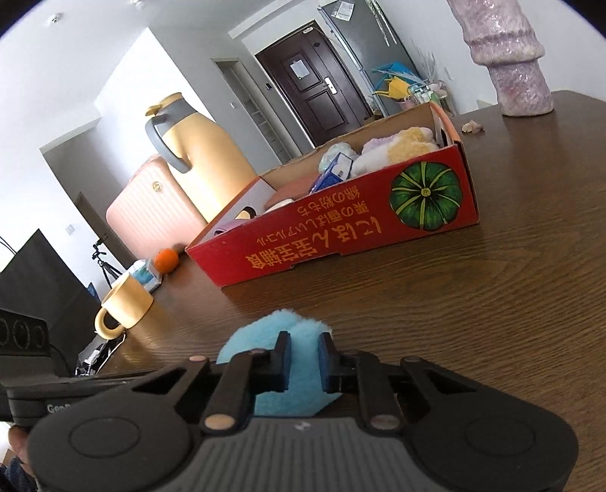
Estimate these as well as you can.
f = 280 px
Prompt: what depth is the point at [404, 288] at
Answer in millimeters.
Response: 195 millimeters

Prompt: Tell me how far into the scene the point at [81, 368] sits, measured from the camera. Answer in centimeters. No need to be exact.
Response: 41 centimeters

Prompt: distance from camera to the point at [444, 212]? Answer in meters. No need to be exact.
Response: 0.20 meters

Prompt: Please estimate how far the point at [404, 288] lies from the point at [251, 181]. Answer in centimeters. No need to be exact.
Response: 41 centimeters

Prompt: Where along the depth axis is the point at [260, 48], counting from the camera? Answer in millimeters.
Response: 3552 millimeters

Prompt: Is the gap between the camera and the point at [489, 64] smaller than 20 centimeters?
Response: no

